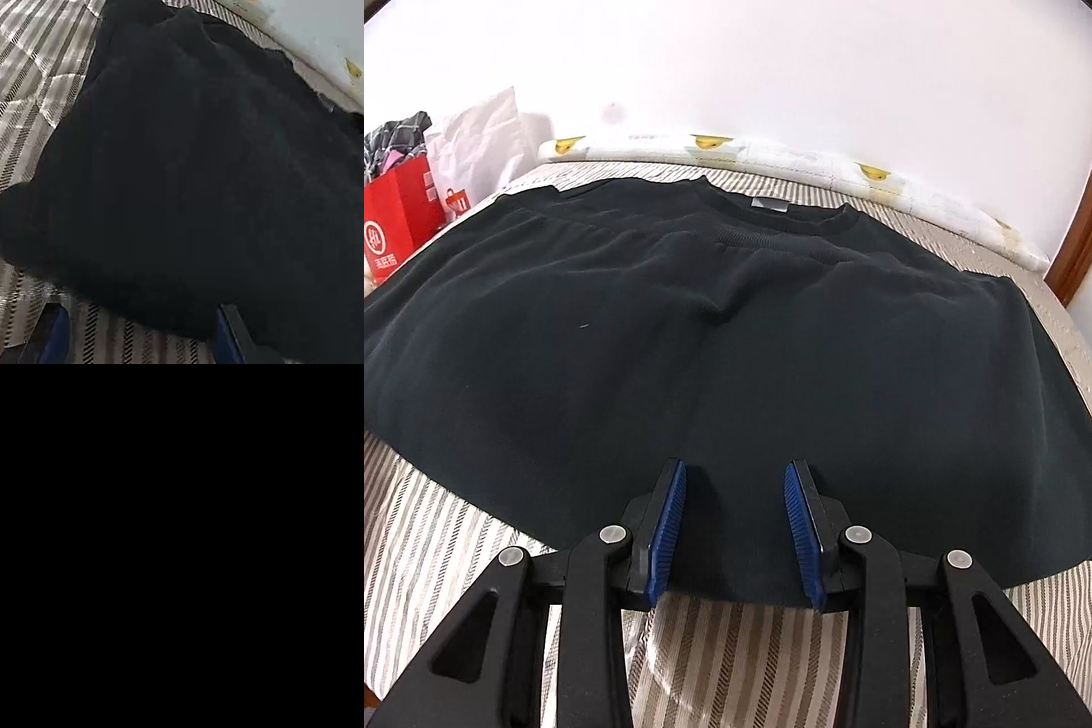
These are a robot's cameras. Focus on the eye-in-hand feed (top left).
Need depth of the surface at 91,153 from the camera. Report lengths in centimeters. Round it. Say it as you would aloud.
Fifteen centimetres
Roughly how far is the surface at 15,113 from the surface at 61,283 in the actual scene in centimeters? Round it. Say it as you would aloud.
Nine centimetres
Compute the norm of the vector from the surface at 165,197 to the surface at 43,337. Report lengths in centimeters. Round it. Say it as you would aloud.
Eight centimetres
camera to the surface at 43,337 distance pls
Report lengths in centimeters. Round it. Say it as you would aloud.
Nine centimetres
